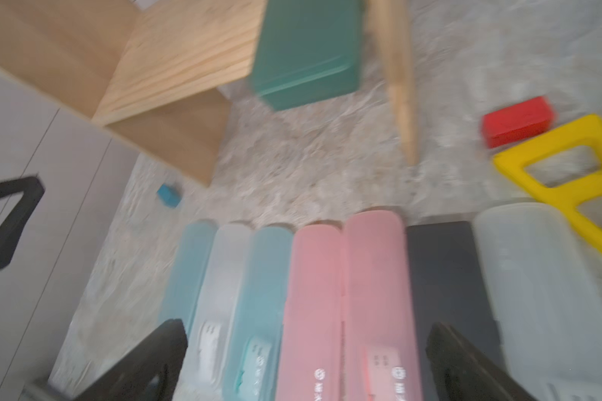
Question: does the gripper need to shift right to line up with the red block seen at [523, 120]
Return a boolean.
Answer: true

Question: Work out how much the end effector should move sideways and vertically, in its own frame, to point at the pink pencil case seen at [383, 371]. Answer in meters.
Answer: right 0.079; down 0.187

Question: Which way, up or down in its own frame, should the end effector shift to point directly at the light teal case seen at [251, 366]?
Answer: down

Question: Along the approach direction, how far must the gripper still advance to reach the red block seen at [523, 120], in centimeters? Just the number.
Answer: 21.9

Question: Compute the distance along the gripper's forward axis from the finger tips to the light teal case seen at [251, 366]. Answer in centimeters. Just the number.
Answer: 13.8

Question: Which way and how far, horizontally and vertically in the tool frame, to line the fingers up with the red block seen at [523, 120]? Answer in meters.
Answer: right 0.236; up 0.023

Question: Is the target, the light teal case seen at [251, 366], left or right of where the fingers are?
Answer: left

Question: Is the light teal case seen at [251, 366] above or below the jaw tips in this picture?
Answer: below

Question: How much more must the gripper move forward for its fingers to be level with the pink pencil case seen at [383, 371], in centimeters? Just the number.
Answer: 9.4

